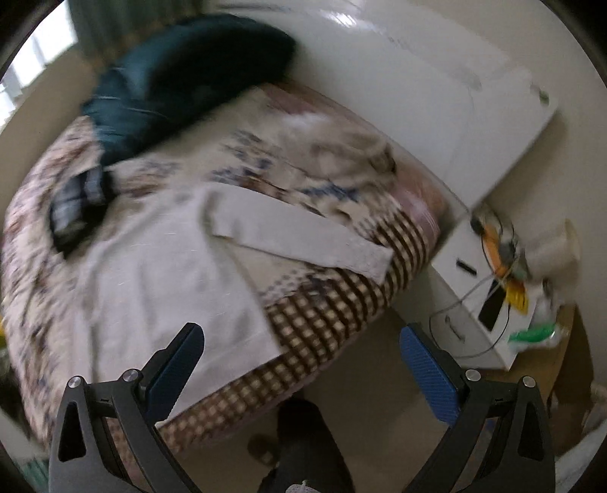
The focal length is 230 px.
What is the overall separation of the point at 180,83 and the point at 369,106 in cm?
63.2

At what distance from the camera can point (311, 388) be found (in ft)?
2.998

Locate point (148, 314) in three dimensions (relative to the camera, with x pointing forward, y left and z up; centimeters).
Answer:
(37.8, 32.2, -11.6)

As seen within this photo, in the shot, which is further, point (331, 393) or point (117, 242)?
point (331, 393)

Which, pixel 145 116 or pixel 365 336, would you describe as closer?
pixel 145 116

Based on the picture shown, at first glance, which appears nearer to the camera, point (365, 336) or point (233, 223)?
point (233, 223)

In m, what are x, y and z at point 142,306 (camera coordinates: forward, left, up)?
(0.380, 0.342, -0.102)

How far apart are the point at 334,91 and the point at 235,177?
0.531 meters

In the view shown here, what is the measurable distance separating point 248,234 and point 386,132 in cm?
59.2

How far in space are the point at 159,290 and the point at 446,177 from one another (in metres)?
0.852

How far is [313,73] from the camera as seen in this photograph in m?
0.675

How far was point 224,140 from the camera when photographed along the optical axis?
566 millimetres

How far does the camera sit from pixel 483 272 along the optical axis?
0.614 metres

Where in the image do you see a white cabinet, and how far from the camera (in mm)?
(466, 303), 578 mm

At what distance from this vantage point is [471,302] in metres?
0.580

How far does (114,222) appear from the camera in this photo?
1.413 ft

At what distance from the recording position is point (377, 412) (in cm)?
88.5

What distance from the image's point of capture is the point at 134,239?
420mm
